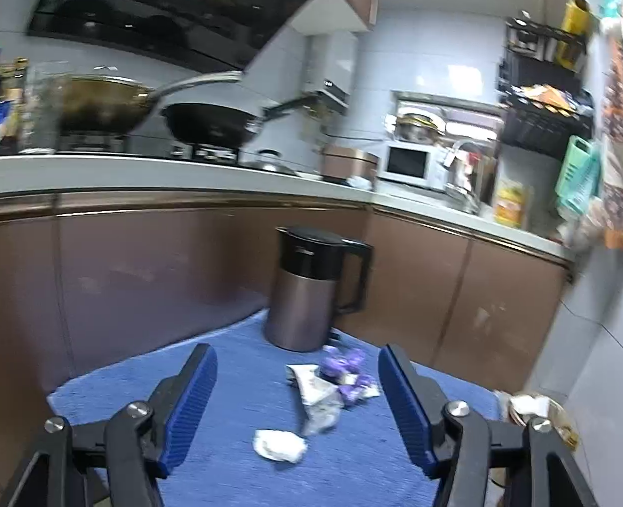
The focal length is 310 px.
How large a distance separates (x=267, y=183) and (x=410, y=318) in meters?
0.890

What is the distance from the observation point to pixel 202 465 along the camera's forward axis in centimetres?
29.1

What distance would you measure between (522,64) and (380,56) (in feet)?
3.258

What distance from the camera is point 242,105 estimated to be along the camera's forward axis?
1.240 metres

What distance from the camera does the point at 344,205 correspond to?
106.7 centimetres

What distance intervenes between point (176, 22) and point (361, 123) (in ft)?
4.339

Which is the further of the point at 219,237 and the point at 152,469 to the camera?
the point at 219,237

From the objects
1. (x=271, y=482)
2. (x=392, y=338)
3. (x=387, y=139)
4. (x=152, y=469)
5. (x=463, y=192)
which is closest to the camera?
(x=152, y=469)

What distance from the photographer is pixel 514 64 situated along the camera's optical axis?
93.7 cm

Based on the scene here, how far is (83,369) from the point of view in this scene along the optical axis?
0.364m

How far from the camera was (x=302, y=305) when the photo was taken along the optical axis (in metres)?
0.597

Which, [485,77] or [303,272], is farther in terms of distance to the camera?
[485,77]

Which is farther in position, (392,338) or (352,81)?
(352,81)

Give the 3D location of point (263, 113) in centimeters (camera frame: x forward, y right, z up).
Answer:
(77.7, -12.8, 38.7)

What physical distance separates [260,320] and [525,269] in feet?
3.262

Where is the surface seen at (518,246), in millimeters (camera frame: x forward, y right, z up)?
(989, 796, 33)

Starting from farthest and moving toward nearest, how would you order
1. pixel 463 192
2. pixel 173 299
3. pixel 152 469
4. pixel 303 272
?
pixel 463 192, pixel 303 272, pixel 173 299, pixel 152 469

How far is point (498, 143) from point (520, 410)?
1335 millimetres

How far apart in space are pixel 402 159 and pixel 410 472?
164.8 centimetres

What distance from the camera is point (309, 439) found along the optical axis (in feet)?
1.237

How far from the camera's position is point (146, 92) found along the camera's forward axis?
1.652 ft

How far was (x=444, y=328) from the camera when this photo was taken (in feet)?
3.844

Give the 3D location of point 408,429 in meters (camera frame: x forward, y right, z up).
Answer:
(0.083, 0.032, -0.055)
